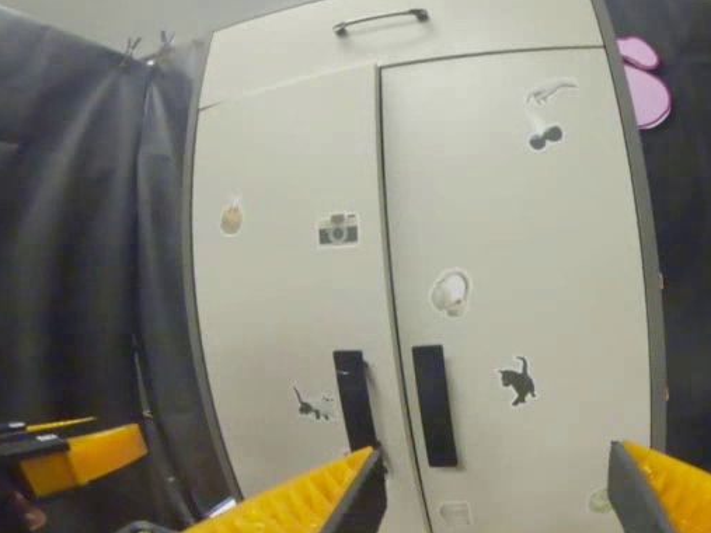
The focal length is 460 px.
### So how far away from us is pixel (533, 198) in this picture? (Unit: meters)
Approximately 0.419 m

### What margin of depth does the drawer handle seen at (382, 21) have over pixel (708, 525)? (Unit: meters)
Approximately 0.424 m

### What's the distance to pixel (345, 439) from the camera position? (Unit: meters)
Approximately 0.479 m

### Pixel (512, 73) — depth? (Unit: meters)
Approximately 0.430 m

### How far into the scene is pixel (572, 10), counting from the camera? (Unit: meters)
Approximately 0.412 m

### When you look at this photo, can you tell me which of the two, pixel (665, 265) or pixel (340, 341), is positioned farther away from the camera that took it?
Pixel (665, 265)

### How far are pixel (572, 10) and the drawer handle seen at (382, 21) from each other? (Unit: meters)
Approximately 0.235 m

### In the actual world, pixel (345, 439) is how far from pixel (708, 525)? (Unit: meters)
Approximately 0.447 m

